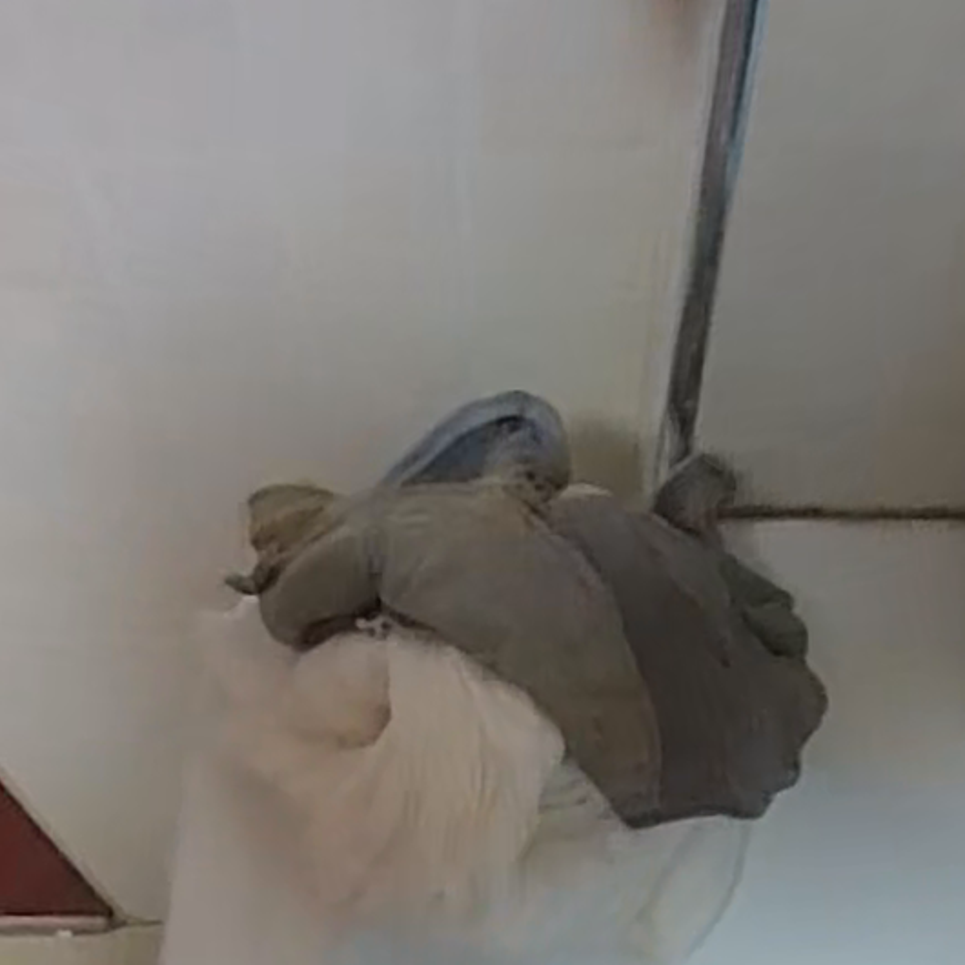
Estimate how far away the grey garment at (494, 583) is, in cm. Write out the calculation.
Edges: (252, 495), (796, 783)
Physical size ≈ 22.5 cm
Apparent size = √((796 - 252)² + (783 - 495)²) = 616 px
Focal length ≈ 1350 px
Depth = focal length × physical size / apparent size = 1350 × 22.5 / 616 = 49.3 cm
